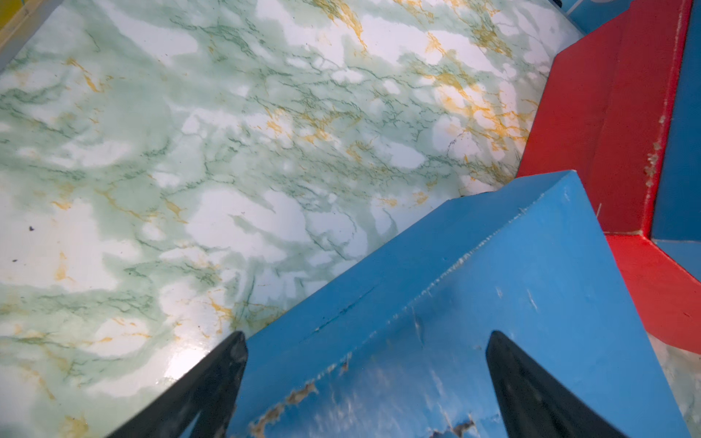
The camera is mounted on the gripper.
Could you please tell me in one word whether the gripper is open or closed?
Open
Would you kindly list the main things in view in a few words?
Blue boxy item, red and blue boxy item, marbled surface, dark gripper fingers
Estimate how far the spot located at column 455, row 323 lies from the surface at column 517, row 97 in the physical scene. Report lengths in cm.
About 29.1 centimeters.
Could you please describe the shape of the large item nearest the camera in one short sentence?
It is boxy, with flat faces and straight edges.
